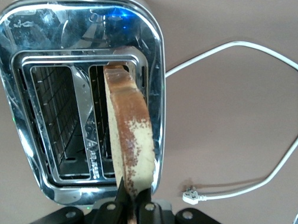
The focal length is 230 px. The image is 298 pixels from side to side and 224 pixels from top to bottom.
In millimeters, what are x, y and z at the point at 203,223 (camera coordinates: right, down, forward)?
(25, 51, 104)

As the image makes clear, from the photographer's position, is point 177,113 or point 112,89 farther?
point 177,113

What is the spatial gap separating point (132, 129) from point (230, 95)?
347mm

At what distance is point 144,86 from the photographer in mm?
217

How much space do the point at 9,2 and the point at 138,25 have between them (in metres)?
0.263

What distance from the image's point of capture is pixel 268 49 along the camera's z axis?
0.385 m

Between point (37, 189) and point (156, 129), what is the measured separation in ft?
1.363

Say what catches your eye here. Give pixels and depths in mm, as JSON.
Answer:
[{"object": "bread", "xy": [130, 135], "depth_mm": 123}]

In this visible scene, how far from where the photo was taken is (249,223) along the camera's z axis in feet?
2.067

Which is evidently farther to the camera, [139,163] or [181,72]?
[181,72]

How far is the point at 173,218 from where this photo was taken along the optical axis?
11.5 cm

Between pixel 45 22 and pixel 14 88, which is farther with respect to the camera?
pixel 14 88

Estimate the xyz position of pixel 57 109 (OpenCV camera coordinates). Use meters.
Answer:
(-0.104, -0.003, 0.261)

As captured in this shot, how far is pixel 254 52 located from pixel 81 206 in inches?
14.17

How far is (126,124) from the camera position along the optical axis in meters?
0.124

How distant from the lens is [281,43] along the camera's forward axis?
382 millimetres

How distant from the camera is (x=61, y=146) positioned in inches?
10.86

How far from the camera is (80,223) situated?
0.364ft
